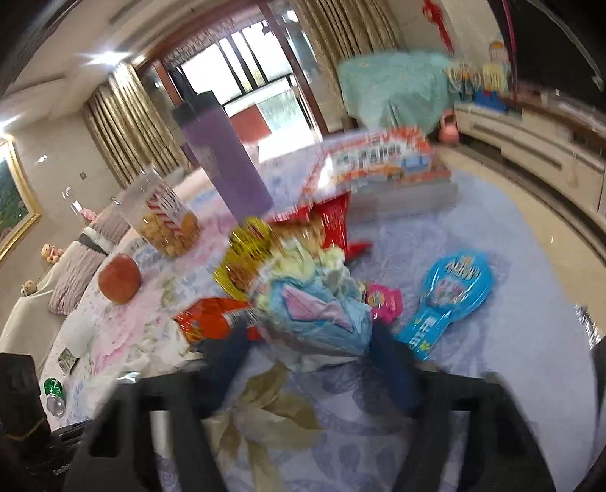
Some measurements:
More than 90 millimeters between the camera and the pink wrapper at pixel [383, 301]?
Yes.
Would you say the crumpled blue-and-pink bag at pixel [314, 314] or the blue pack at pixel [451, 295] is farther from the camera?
The blue pack.
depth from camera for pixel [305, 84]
1996 millimeters.
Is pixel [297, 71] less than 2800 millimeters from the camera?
Yes.
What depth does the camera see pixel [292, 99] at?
2973 millimeters.
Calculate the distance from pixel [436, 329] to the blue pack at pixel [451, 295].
24 millimeters.
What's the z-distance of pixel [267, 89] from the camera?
2886 millimeters.
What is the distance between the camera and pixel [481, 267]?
121 millimeters.
